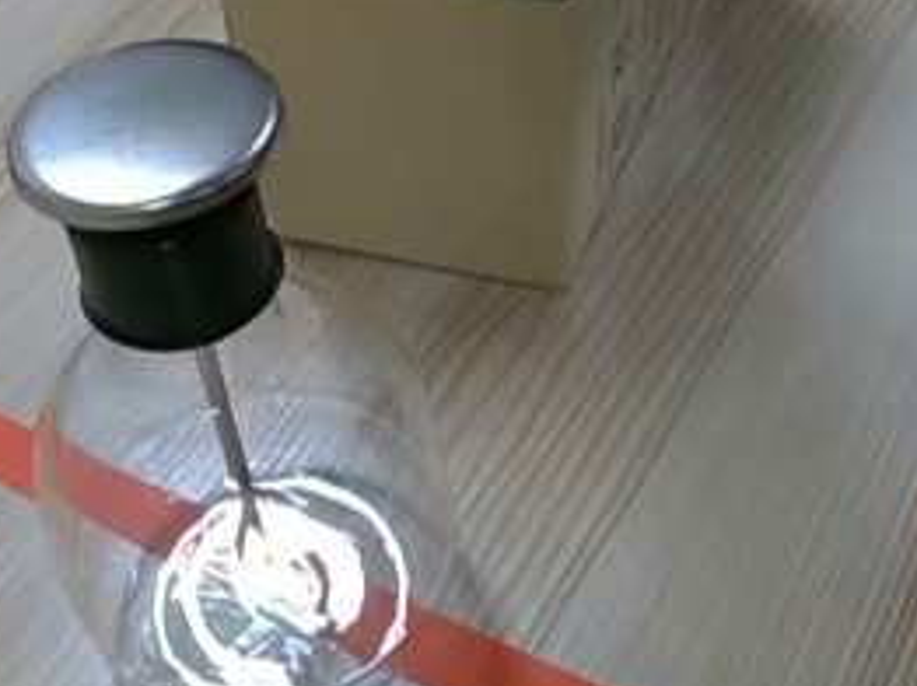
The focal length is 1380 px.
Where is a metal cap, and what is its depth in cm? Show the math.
Pixel: (159, 131)
Edge pixels: (16, 178), (278, 91)
Span in the image = sqrt((278 - 16)**2 + (178 - 91)**2) = 276 px
Real span ~ 4.7 cm
Distance from the camera = focal length * real span / span in the image = 1380 * 4.7 / 276 = 23.5 cm
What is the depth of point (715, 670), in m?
0.32
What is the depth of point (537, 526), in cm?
35.7
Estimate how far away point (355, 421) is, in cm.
28.9
